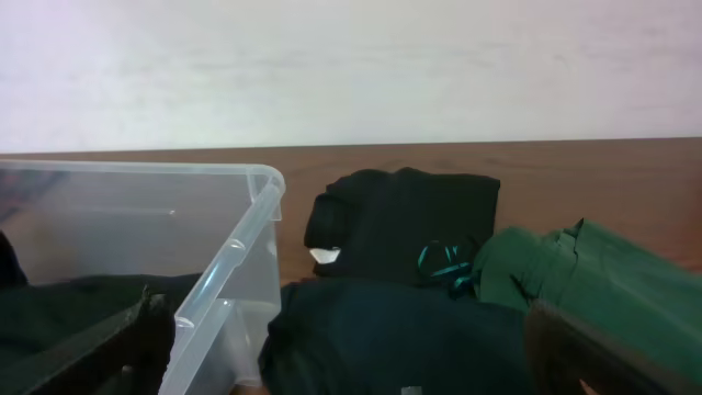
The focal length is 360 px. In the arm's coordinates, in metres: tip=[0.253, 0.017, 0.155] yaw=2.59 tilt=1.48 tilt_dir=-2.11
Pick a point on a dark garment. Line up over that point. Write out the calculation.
Dark garment: at (369, 336)
Spot straight below the gripper: below the image
Gap right in the image ≈ 0.001 m
Gap up in the image ≈ 0.098 m
Image right, in the arm's axes = (cos(yaw), sin(yaw)) = (cos(2.59), sin(2.59)) = (-0.852, 0.524)
Image up, in the arm's axes = (-sin(yaw), cos(yaw)) = (-0.524, -0.852)
Move = gap right × image right + gap up × image up = 0.001 × (-0.852, 0.524) + 0.098 × (-0.524, -0.852) = (-0.052, -0.083) m
Goal = tip + move = (0.253, 0.017) + (-0.052, -0.083) = (0.201, -0.066) m
Distance to move = √((-0.052)² + (-0.083)²) = 0.098 m
Lined up before moving (within 0.02 m)? 0.098 ≥ 0.02, so no
